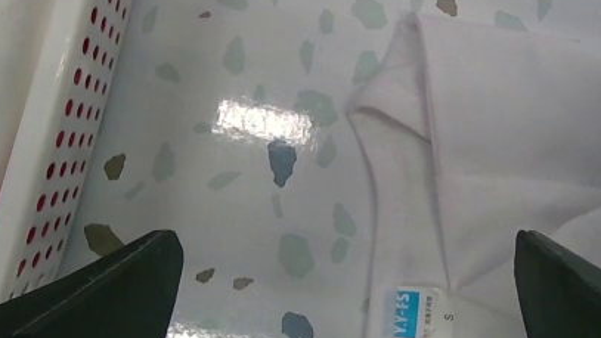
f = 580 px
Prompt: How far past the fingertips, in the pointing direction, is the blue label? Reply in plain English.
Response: Estimated 3.8 cm.

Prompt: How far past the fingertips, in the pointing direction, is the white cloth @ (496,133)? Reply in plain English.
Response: Estimated 9.8 cm.

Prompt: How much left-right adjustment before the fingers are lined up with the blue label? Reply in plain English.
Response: Just about 2.2 cm to the right.

